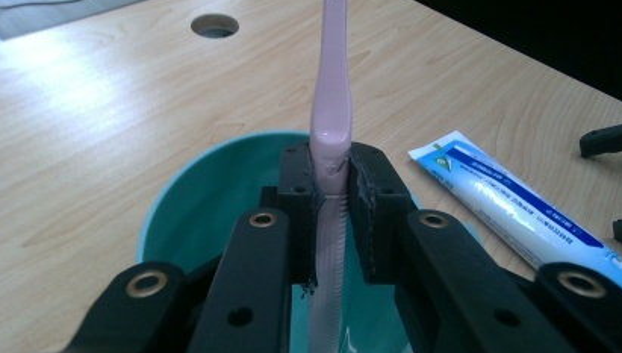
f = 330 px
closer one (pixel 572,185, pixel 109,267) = Pixel 109,267
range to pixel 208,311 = 2.1 inches
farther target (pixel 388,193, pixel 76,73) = Pixel 76,73
